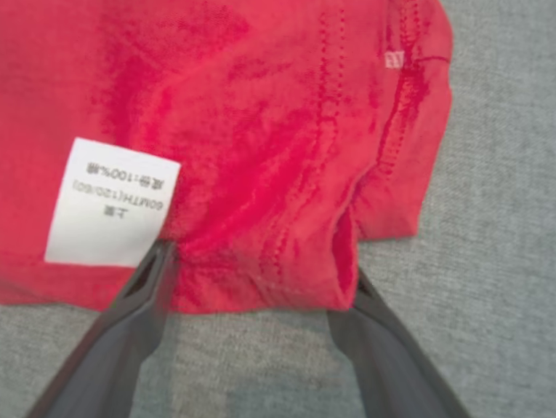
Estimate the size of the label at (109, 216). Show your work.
Actual size ~ 3.1 cm
Edges: (97, 265), (127, 149)
Size in the image = sqrt((127 - 97)**2 + (265 - 149)**2) = 120 px
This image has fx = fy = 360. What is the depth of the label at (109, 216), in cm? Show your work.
Distance from the camera = focal length * actual size / size in the image = 360 * 3.1 / 120 = 9.3 cm
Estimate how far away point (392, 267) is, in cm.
10.0
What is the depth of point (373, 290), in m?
0.083
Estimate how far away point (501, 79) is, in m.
0.118
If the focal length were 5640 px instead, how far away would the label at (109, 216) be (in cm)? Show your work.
Distance from the camera = focal length * actual size / size in the image = 5640 * 3.1 / 120 = 145.7 cm
